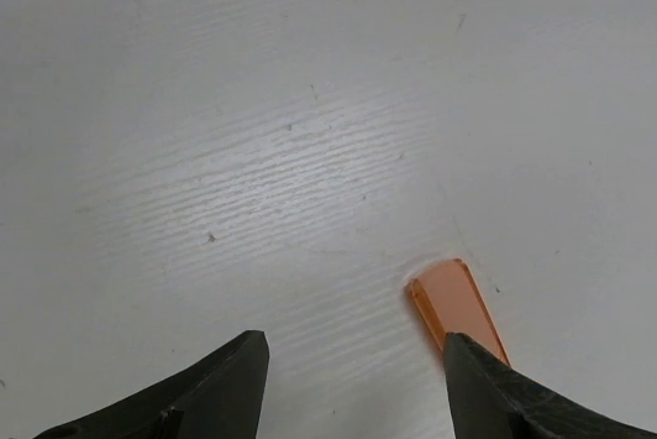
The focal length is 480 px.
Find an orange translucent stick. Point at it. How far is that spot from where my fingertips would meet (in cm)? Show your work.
Where the fingertips would meet: pixel (353, 341), depth ≈ 14.9 cm
Orange translucent stick: pixel (445, 293), depth ≈ 19.9 cm
Ahead = object depth - fingertip depth = 19.9 - 14.9 = 5.0 cm
Right of the fingertips ≈ 3.6 cm
Down from the fingertips ≈ -1.4 cm
Straight-line distance = √(ahead² + right² + down²) = √(5.0² + 3.6² + (-1.4)²) = 6.3 cm
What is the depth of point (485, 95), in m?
0.222
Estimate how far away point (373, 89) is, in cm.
20.8
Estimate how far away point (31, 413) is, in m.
0.169
